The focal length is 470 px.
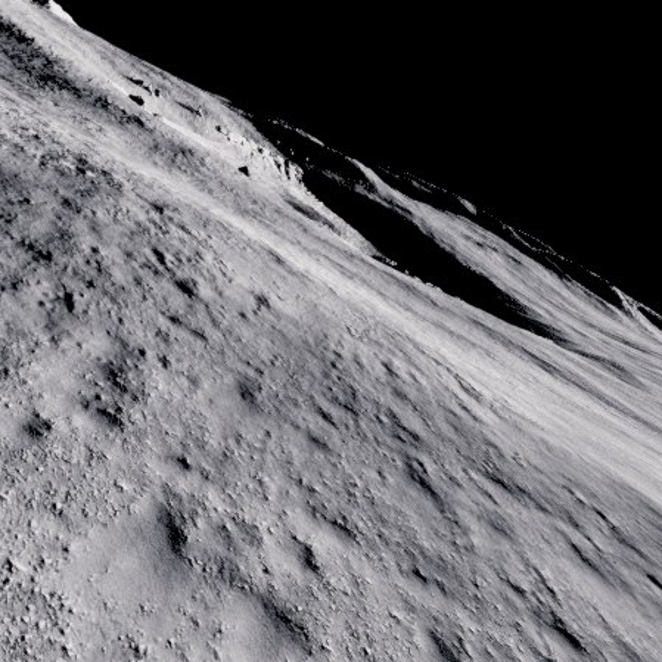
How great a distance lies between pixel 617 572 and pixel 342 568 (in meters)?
7.47

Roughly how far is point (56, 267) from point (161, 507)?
284 inches

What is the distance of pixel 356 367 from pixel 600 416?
102 feet

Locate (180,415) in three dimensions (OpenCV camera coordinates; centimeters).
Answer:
(-264, 145, 841)

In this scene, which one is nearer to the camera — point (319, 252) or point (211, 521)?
point (211, 521)

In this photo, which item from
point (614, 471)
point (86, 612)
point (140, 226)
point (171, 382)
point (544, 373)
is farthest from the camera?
point (544, 373)

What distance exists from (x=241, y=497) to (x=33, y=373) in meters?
3.84

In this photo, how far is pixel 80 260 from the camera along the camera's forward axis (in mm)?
11846

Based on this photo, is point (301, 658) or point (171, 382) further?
point (171, 382)

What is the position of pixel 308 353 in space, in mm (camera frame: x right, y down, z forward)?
(-639, 605, 13715)

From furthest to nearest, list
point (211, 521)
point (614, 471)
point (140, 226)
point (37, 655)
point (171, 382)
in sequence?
point (614, 471) > point (140, 226) > point (171, 382) > point (211, 521) > point (37, 655)

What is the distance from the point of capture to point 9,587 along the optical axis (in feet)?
15.4

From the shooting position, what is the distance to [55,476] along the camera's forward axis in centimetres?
607

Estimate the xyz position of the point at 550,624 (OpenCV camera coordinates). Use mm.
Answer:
(3649, 4842, 8197)

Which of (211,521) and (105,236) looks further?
(105,236)

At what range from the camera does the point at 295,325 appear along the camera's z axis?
50.2ft

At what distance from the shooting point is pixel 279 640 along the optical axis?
18.3ft

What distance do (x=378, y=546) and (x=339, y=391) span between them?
4.93 metres

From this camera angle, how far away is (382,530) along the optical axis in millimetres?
8302

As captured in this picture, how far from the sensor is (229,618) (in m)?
5.53

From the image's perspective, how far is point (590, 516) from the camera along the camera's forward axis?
1290 centimetres

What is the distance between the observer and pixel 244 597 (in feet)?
19.2

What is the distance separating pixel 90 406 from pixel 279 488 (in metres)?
3.29
